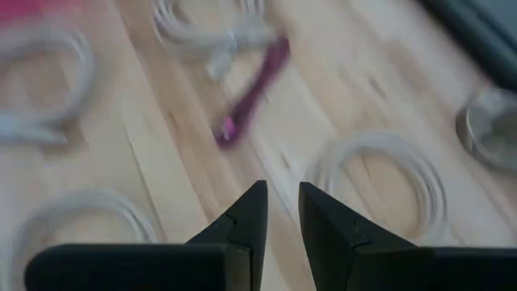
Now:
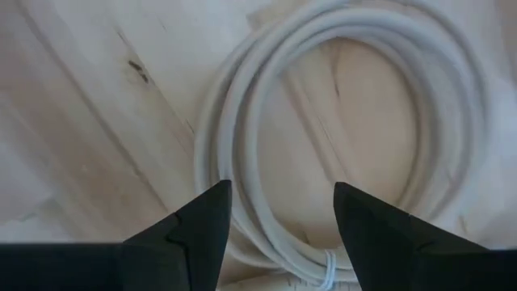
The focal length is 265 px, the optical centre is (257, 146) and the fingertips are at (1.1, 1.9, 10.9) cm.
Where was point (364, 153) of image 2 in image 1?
[389, 202]
